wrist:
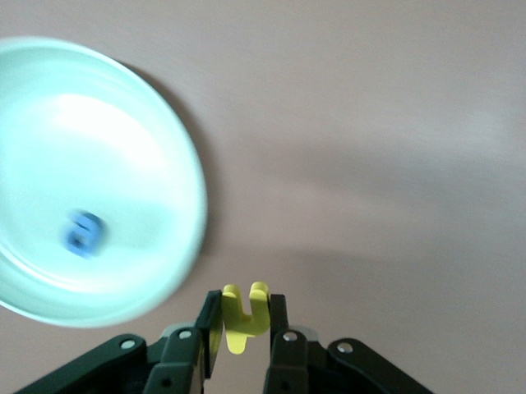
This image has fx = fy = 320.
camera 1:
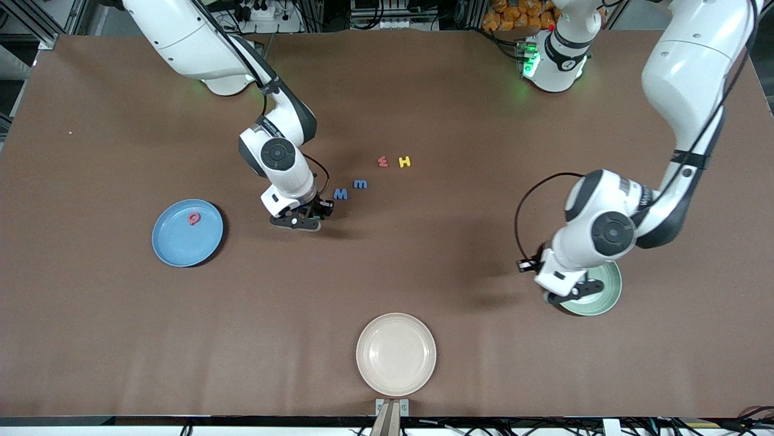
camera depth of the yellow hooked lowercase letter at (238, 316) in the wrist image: 15cm
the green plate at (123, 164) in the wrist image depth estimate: 23cm
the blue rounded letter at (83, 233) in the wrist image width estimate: 3cm
